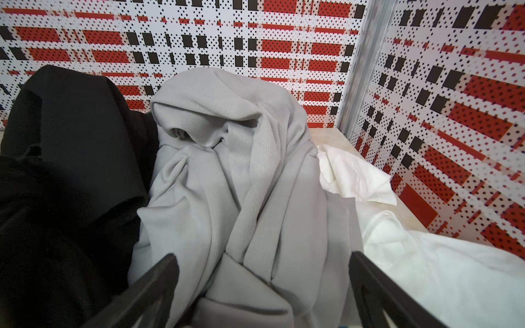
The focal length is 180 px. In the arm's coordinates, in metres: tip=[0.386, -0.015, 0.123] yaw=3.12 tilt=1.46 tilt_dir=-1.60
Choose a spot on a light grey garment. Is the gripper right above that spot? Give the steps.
Light grey garment: pixel (241, 170)
Going straight down, the gripper lands at: (262, 282)
Gap right in the picture ≈ -0.016 m
Gap up in the picture ≈ 0.059 m
Picture right, in the arm's axes = (cos(yaw), sin(yaw)) = (cos(3.12), sin(3.12)) = (-1.000, 0.022)
Picture up, in the arm's axes = (-sin(yaw), cos(yaw)) = (-0.022, -1.000)
Move = gap right × picture right + gap up × picture up = -0.016 × (-1.000, 0.022) + 0.059 × (-0.022, -1.000) = (0.015, -0.059) m
Goal = tip + move = (0.386, -0.015) + (0.015, -0.059) = (0.401, -0.074) m
Length of the move = √(0.015² + (-0.059)²) = 0.061 m
Lined up (within 0.02 m)? 0.061 ≥ 0.02, so no
